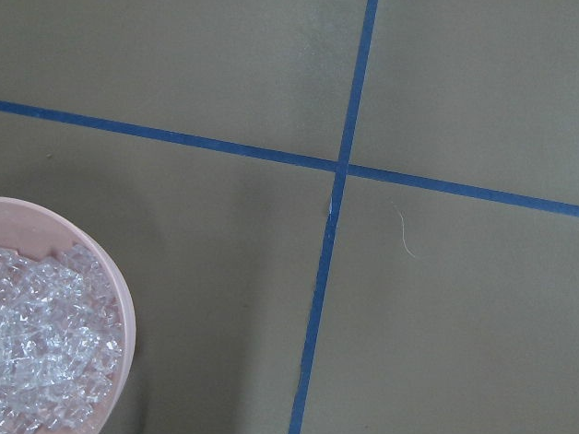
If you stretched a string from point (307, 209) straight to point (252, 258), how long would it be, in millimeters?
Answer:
67 mm.
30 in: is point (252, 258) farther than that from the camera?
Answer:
No.
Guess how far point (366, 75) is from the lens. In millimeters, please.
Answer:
405 mm.
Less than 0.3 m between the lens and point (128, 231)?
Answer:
No.
